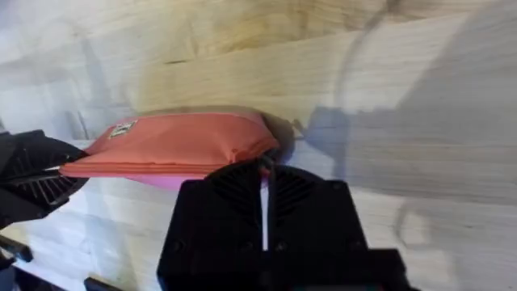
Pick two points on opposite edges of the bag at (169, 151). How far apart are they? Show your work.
Actual size ≈ 18.4 cm
Endpoints: (85, 157), (279, 144)
Size in the image = √((279 − 85)² + (157 − 144)²) = 194 px
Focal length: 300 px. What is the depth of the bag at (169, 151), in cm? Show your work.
Distance from the camera = focal length × actual size ÷ size in the image = 300 × 18.4 ÷ 194 = 28.5 cm
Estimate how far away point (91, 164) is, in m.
0.268
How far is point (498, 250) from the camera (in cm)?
22.6
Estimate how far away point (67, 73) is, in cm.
42.6
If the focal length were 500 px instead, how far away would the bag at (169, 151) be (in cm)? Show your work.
Distance from the camera = focal length × actual size ÷ size in the image = 500 × 18.4 ÷ 194 = 47.4 cm
